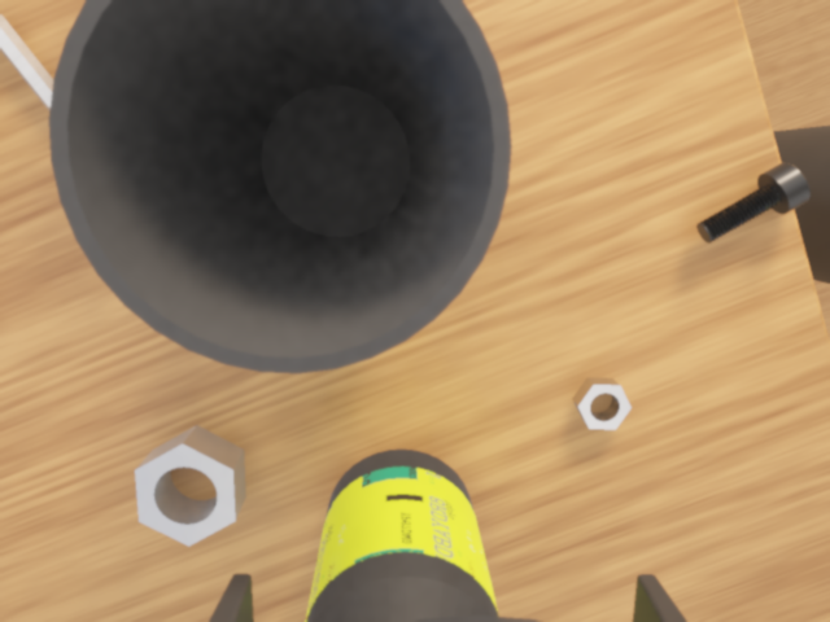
so is the bolt left of the tool tip or what
A) No B) Yes
-> A) No
How far ahead, along the approach direction, is the cup from the gripper fingers?
A) 86mm B) 42mm
-> A) 86mm
Is the nut at (177,506) within a radius of 50mm around the gripper fingertips?
A) No B) Yes
-> A) No
Before grasping, in my camera's picture, do I need to go up or down to point straight at the nut at (611,412)?
A) down B) up
-> B) up
How far laterally do the gripper fingers have to travel to be aligned with the bottle (mm)? No need to be exact.
-> 10mm left.
For alignment with the nut at (611,412), what lateral step should the arm take?
A) 64mm left B) 64mm right
-> B) 64mm right
Where does the surface at (144,539) sit laterally compared with the fingertips?
A) 104mm right B) 104mm left
-> B) 104mm left
